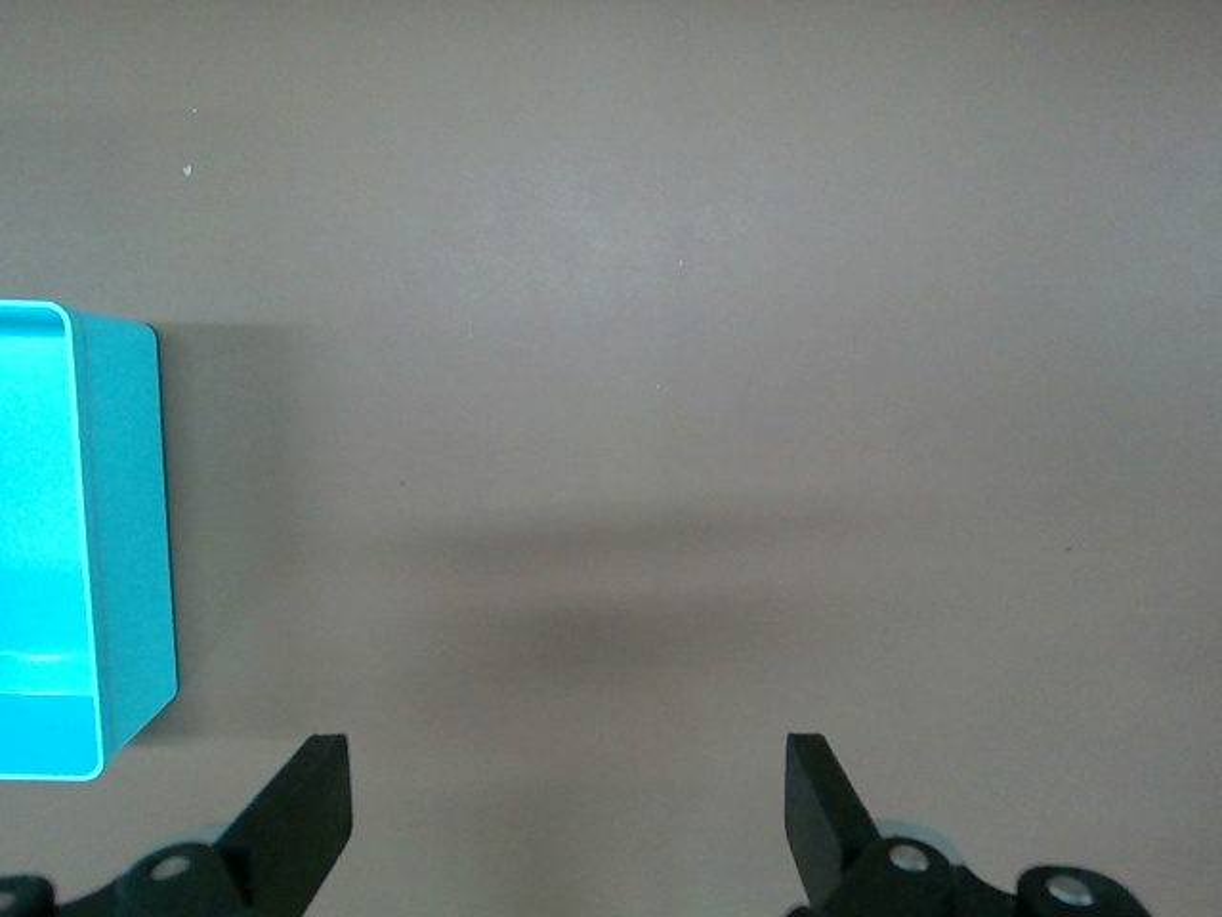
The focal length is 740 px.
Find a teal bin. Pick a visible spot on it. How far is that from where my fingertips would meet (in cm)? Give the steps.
Where the fingertips would meet: pixel (570, 746), depth ≈ 16.4 cm
Teal bin: pixel (121, 654), depth ≈ 51.5 cm
Forward = object depth − fingertip depth = 51.5 − 16.4 = 35.1 cm
Right of the fingertips ≈ -33.8 cm
Down from the fingertips ≈ 6.9 cm
Distance = √(forward² + right² + down²) = √(35.1² + (-33.8)² + 6.9²) = 49.2 cm
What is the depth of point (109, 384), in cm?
49.8
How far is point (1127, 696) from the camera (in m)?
0.597
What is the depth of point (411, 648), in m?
0.594
